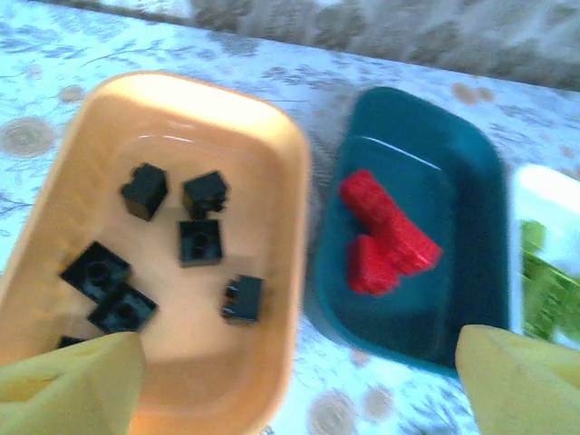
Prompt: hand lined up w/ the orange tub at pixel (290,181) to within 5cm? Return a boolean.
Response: True

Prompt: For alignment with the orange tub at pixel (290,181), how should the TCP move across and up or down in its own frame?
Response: The gripper should go 0.5cm left and 2.7cm down.

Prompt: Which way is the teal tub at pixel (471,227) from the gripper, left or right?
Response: The teal tub at pixel (471,227)? right.

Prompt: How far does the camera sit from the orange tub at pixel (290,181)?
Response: 28.8cm.

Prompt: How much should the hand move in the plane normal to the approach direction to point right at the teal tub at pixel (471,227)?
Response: Go 17.1cm right and 8.6cm down.

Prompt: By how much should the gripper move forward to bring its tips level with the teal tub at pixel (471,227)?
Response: 23.5cm along the approach axis.

